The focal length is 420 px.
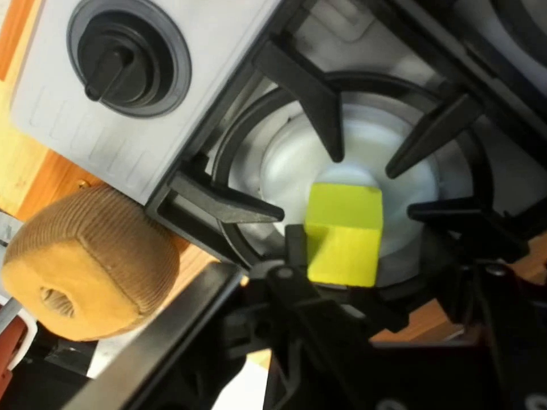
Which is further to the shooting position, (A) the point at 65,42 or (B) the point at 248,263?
(B) the point at 248,263

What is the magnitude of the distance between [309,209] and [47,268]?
4.59 inches

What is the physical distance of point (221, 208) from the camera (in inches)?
6.78

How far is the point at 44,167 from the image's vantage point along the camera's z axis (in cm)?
22.3

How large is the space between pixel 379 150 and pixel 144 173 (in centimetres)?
10.7

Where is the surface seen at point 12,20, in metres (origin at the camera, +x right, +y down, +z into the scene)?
(-0.109, -0.077, 0.181)

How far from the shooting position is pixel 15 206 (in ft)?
0.80

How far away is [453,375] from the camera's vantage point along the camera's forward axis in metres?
0.08

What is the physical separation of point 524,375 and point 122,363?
3.10 inches

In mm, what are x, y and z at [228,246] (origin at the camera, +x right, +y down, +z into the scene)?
(-21, 20, 201)

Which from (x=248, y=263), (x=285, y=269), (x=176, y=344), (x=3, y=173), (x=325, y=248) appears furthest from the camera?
(x=3, y=173)

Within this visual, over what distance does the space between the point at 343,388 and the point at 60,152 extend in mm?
176

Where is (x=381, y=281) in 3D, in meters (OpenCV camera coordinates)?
(0.050, 0.035, 0.189)

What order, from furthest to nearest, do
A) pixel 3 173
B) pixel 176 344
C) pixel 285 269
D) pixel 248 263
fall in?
pixel 3 173 → pixel 248 263 → pixel 285 269 → pixel 176 344

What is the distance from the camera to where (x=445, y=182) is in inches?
6.38

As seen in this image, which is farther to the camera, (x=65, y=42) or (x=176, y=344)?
(x=65, y=42)

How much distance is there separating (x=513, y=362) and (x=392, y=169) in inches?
3.40

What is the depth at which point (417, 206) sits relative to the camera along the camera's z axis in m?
0.16

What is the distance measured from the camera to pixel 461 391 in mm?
78

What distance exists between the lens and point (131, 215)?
0.657ft

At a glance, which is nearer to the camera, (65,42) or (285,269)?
(285,269)

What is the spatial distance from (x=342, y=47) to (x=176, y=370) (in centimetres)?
11.4

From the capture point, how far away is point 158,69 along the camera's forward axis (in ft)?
0.52
